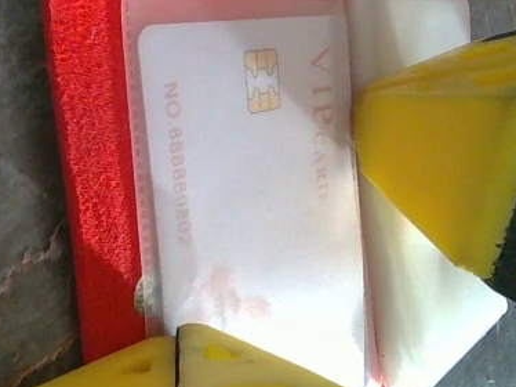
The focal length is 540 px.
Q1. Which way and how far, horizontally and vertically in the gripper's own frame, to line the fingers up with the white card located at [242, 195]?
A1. 0.010 m right, 0.022 m up.

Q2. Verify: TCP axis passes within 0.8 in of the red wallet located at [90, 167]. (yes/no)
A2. No

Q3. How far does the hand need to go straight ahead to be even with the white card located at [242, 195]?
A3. 0.017 m forward.

